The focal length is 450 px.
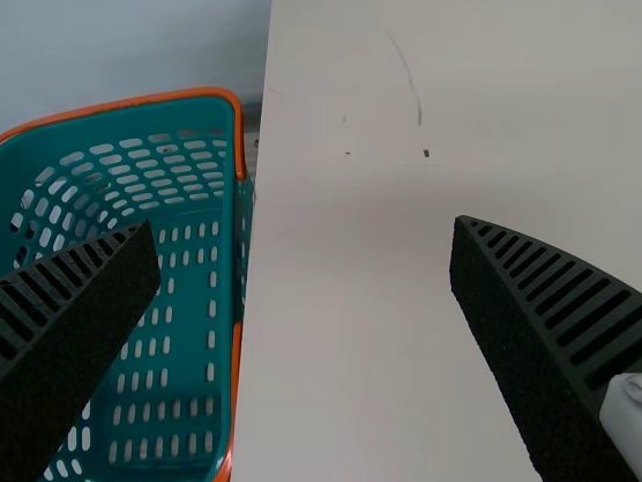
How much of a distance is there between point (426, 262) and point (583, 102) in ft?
0.569

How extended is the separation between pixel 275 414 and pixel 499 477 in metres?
0.129

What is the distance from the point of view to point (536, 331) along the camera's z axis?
0.081 meters

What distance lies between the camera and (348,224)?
0.314m

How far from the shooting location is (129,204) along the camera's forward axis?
58.5 cm

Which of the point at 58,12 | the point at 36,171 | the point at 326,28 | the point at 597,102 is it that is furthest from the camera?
the point at 58,12

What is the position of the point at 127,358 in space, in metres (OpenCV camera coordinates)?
(-0.231, 0.140, 0.547)

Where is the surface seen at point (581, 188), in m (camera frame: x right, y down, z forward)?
(0.175, -0.035, 0.295)

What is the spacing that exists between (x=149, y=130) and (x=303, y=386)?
34.5cm

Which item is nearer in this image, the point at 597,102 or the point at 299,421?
the point at 299,421

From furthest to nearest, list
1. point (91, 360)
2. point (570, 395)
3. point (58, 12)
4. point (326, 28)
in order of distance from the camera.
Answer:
1. point (58, 12)
2. point (326, 28)
3. point (91, 360)
4. point (570, 395)

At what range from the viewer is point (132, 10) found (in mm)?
529

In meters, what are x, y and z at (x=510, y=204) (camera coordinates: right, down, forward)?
(0.128, -0.025, 0.299)

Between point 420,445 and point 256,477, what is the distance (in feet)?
0.312

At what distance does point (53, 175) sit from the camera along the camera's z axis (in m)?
0.498

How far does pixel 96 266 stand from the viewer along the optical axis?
10.3 cm

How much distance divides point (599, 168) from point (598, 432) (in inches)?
11.38

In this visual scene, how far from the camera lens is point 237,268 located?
1.138 feet

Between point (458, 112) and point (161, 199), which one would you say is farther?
point (161, 199)

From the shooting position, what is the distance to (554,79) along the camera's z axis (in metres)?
0.334

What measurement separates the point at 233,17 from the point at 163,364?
422 mm

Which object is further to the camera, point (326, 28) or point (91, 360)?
point (326, 28)

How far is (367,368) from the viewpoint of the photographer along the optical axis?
0.274 meters
